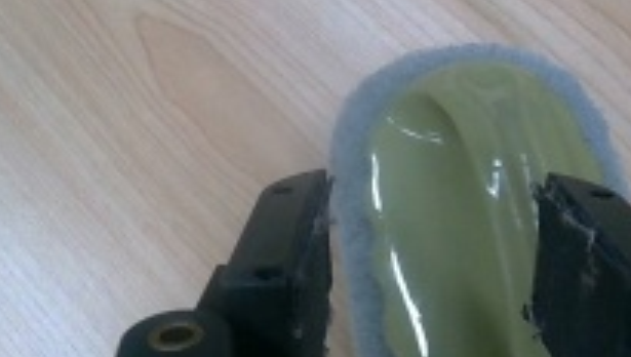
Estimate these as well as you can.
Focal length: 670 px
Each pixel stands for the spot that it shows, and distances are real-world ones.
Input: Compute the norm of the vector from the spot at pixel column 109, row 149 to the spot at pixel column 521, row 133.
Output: About 12.3 cm apart.
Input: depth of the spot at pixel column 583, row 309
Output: That's 8.5 cm.
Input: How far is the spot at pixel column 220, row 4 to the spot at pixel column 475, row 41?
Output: About 8.5 cm, straight-line.
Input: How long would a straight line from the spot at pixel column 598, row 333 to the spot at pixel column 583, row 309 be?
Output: The distance is about 0.6 cm.
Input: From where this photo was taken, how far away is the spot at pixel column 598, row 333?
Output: 7.9 cm.
